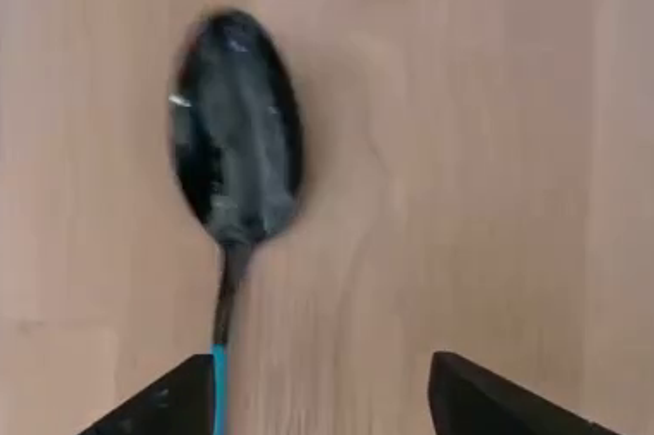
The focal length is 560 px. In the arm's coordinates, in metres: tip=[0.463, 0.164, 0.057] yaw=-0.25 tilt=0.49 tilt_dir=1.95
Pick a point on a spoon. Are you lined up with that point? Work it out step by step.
Spoon: at (236, 133)
Going straight down, the gripper lands at: (373, 357)
Error right in the picture ≈ -0.031 m
Error up in the picture ≈ 0.060 m
Picture right, in the arm's axes = (cos(yaw), sin(yaw)) = (cos(-0.25), sin(-0.25)) = (0.969, -0.247)
Picture up, in the arm's axes = (-sin(yaw), cos(yaw)) = (0.247, 0.969)
Move = error right × picture right + error up × picture up = -0.031 × (0.969, -0.247) + 0.060 × (0.247, 0.969) = (-0.015, 0.066) m
New position = tip + move = (0.463, 0.164) + (-0.015, 0.066) = (0.448, 0.230) m
Length of the move = √((-0.015)² + 0.066²) = 0.068 m
Lined up (within 0.02 m)? 0.068 ≥ 0.02, so no
